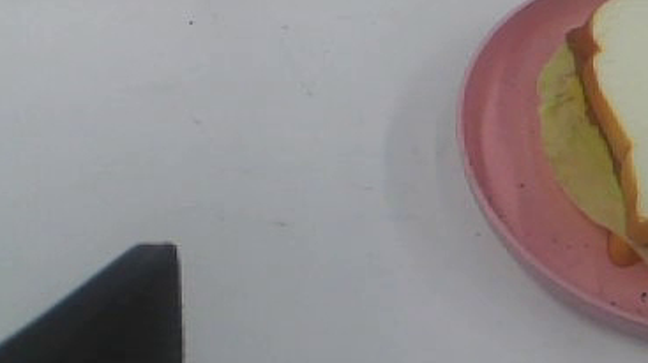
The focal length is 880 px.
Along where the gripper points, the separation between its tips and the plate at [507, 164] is 28 cm.
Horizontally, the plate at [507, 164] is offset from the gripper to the right.
